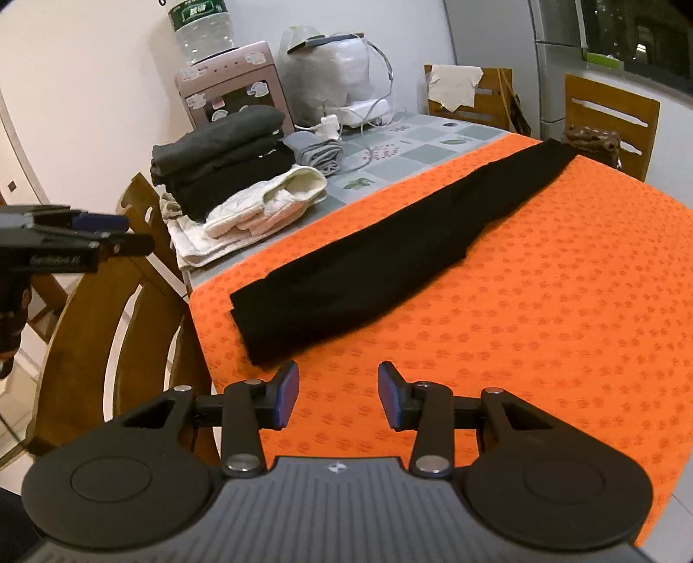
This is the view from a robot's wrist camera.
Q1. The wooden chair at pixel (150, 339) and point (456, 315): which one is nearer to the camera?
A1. point (456, 315)

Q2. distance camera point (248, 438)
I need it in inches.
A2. 2.5 inches

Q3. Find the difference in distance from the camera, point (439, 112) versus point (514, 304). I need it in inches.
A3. 36.0 inches

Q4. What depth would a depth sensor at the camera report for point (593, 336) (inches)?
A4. 10.1 inches

